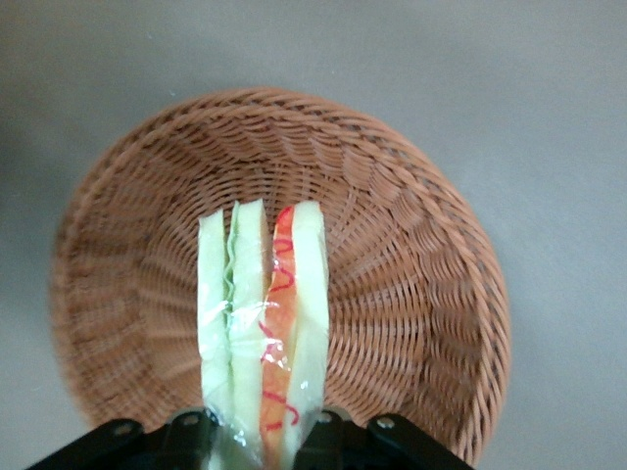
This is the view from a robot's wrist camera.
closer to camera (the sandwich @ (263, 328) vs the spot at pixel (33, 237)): The sandwich @ (263, 328)
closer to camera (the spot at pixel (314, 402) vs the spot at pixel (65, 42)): The spot at pixel (314, 402)
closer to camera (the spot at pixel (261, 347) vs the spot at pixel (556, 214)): The spot at pixel (261, 347)
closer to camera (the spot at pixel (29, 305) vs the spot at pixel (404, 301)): The spot at pixel (404, 301)
